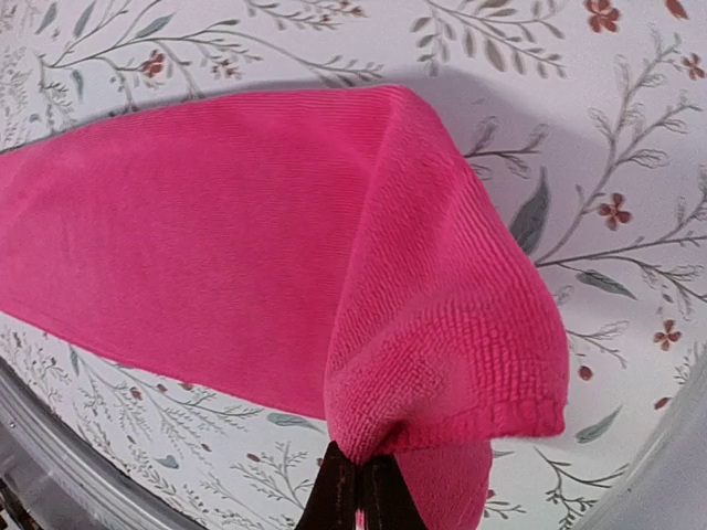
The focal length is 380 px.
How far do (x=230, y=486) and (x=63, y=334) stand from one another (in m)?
0.17

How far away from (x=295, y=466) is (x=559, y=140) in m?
0.21

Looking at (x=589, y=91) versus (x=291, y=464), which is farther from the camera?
(x=291, y=464)

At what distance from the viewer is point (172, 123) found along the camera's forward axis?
156 millimetres

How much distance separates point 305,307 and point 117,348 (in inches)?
5.70

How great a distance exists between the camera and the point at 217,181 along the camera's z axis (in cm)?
15.7

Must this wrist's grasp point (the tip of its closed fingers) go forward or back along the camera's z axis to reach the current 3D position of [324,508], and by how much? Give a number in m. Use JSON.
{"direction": "back", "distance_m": 0.031}

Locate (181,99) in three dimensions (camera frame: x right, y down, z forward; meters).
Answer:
(-0.084, -0.079, 0.158)

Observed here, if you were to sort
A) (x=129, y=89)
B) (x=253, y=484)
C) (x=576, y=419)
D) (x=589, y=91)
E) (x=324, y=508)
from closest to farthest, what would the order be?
(x=324, y=508) < (x=589, y=91) < (x=576, y=419) < (x=129, y=89) < (x=253, y=484)

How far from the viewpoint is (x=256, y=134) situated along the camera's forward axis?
14.6 centimetres

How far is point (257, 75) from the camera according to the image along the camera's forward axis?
146 mm

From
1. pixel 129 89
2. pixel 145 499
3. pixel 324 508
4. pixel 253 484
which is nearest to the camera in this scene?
pixel 324 508

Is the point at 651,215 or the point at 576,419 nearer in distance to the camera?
the point at 651,215

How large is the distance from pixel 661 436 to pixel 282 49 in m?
0.26

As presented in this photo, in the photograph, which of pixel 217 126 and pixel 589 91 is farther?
pixel 217 126

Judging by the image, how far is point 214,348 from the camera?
0.18 metres

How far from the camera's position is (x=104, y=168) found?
174mm

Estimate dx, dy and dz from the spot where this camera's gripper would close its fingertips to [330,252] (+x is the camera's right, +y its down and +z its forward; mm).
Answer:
(-11, -56, 57)

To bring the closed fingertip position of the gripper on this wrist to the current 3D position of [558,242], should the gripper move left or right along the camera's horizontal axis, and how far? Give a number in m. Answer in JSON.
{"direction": "right", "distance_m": 0.076}

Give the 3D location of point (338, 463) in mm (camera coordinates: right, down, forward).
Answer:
(-4, 47, 79)

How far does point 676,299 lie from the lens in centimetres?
11.9

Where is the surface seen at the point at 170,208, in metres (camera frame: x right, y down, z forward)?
(-0.090, -0.026, 0.167)

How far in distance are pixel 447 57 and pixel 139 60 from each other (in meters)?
0.16

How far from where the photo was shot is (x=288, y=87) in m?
0.14

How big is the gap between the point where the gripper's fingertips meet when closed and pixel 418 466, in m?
0.02

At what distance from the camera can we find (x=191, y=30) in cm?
14.8

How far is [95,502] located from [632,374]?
0.51 metres
